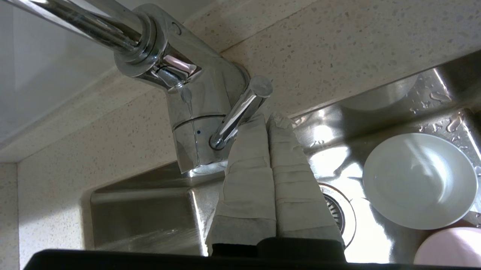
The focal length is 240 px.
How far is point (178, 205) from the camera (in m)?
0.452
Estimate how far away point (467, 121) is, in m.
0.320
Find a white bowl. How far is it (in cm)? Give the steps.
Pixel: (419, 179)
Endpoints: (404, 226), (434, 136)
Size in the image = √((434 - 404)² + (226 - 136)²) = 95 px
Actual size ≈ 12.8 cm
Depth = focal length × actual size / size in the image = 240 × 12.8 / 95 = 32.3 cm
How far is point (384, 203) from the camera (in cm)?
34.9
